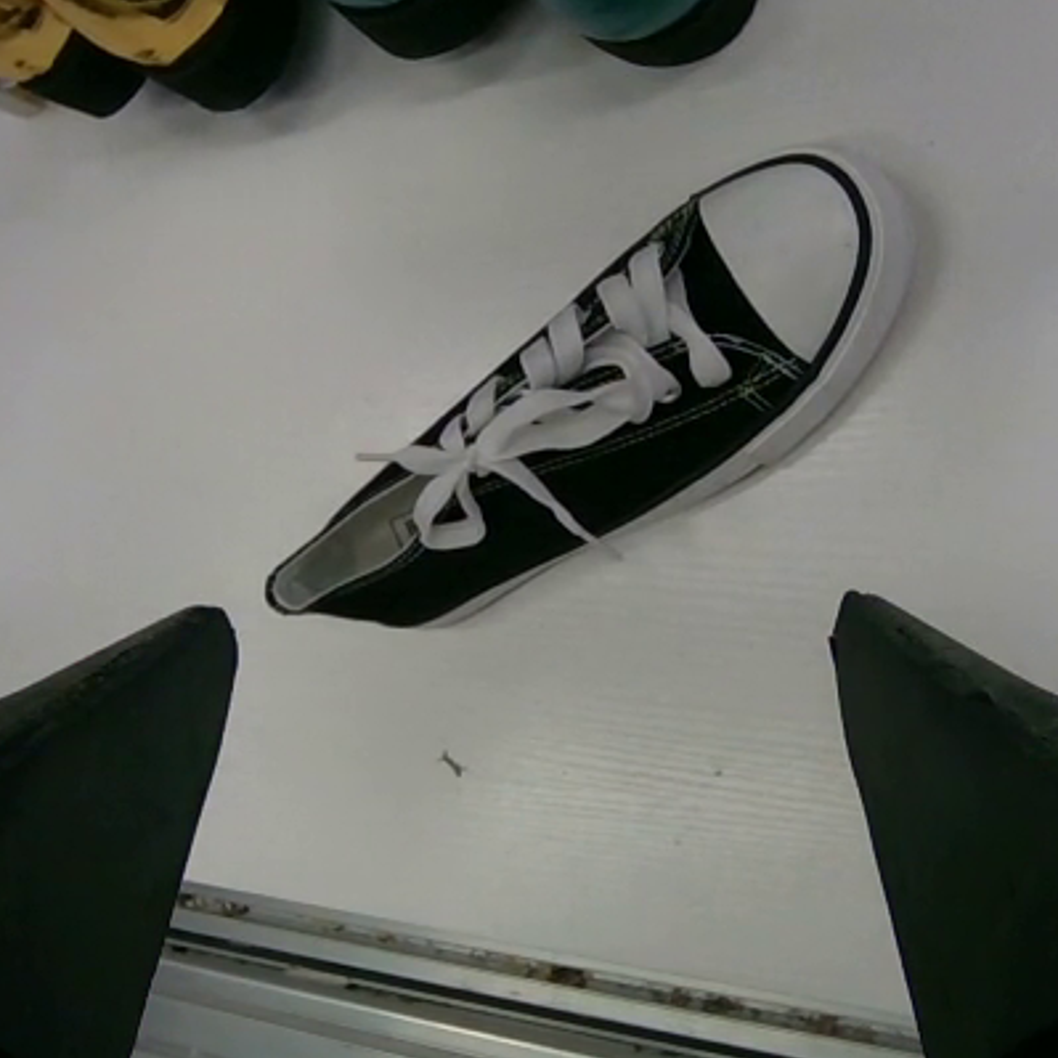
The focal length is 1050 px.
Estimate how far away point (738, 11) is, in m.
0.374
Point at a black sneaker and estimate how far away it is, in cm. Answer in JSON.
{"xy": [730, 332], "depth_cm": 34.1}
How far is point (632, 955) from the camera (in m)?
0.402
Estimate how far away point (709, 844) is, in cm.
38.9
